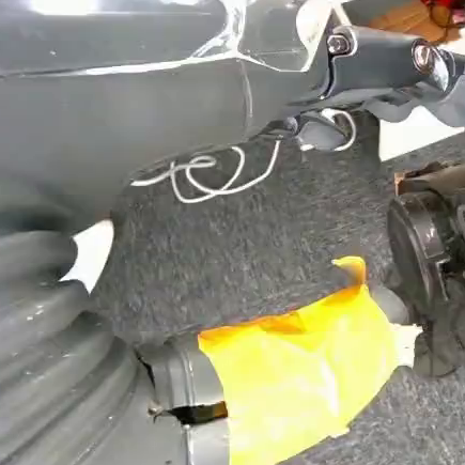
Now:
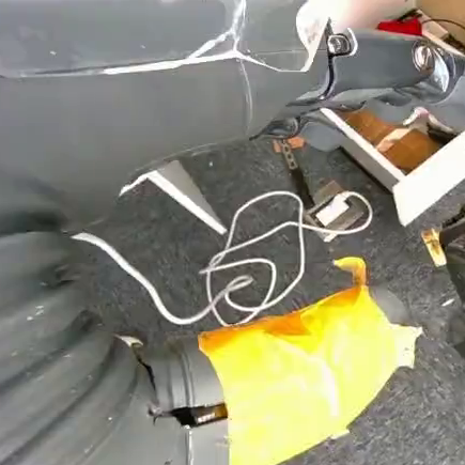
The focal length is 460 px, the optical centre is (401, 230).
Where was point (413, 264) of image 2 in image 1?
[376, 200]
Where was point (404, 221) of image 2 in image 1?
[382, 157]
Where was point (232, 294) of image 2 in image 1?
[194, 170]
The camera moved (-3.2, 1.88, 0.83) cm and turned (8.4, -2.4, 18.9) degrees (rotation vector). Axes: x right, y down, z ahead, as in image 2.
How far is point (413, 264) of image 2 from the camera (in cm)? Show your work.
In image 1: (376, 200)
Lens distortion: small
Without the rotation = (376, 200) rotated by (-8.4, 2.4, -18.9) degrees = (398, 273)
Disparity in x = 398 − 413 = -15 px
Pixels from centre = 398 − 401 = -3 px
Depth = (focal length × move right − pixels from centre × move ahead) ÷ disparity = (460 × (-3.2) − (-3) × 0.83) ÷ (-15) = (-1472 − (-2.49)) ÷ (-15) = -1469.51 ÷ (-15) = 98.0 cm
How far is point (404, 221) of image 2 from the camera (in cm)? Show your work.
In image 1: (382, 157)
Lens distortion: small
Without the rotation = (382, 157) rotated by (-8.4, 2.4, -18.9) degrees = (390, 231)
Disparity in x = 390 − 404 = -14 px
Pixels from centre = 390 − 401 = -11 px
Depth = (focal length × move right − pixels from centre × move ahead) ÷ disparity = (460 × (-3.2) − (-11) × 0.83) ÷ (-14) = (-1472 − (-9.13)) ÷ (-14) = -1462.87 ÷ (-14) = 104.5 cm
